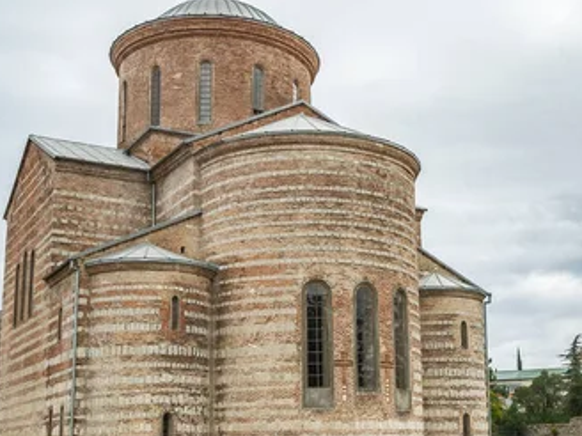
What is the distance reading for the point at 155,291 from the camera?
20535 millimetres

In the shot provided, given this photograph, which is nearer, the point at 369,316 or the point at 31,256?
the point at 369,316

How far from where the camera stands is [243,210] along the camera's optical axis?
21.6m

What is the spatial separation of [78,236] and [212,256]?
16.8 feet

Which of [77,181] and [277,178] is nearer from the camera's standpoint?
[277,178]

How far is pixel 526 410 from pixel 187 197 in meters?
40.3

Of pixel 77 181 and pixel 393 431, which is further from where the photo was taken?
pixel 77 181

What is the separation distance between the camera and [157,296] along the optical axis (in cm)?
2051

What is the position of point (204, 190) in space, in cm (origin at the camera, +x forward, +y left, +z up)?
(2269, 217, 69)

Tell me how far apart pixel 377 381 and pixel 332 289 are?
240 centimetres

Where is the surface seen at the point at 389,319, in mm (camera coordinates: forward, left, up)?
(20920, -2346, -2431)

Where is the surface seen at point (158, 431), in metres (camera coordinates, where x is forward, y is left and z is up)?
(19.82, 2.95, -4.78)

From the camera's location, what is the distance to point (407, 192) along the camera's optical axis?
22695 mm

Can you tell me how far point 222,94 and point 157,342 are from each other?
9.68 m

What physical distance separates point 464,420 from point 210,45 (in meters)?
13.6

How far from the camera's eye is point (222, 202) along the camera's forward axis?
867 inches

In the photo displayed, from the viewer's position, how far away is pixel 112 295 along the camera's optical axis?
813 inches

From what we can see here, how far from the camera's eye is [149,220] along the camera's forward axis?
2630cm

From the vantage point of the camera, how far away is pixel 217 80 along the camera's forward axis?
89.9 feet

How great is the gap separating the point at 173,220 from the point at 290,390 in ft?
17.7

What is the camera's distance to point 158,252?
833 inches
